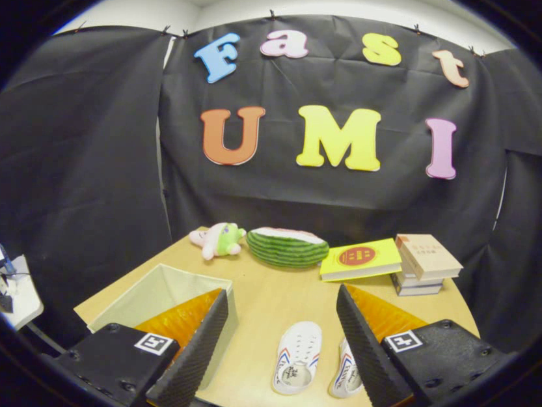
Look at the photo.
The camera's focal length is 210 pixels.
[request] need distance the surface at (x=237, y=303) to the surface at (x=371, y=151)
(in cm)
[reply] 80.0 cm
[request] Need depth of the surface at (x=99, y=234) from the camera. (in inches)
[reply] 30.6 in
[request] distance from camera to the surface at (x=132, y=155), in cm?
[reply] 86.4 cm
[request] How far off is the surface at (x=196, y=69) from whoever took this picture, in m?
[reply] 0.836 m
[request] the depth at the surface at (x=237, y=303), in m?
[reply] 0.525 m
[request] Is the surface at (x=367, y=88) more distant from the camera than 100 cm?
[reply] Nope
